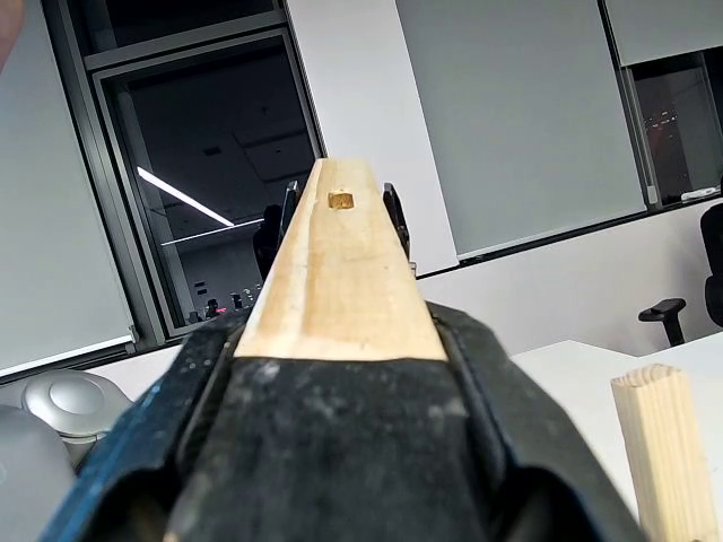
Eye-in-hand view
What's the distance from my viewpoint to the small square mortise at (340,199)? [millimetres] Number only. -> 122
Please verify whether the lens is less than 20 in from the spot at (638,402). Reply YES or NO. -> YES
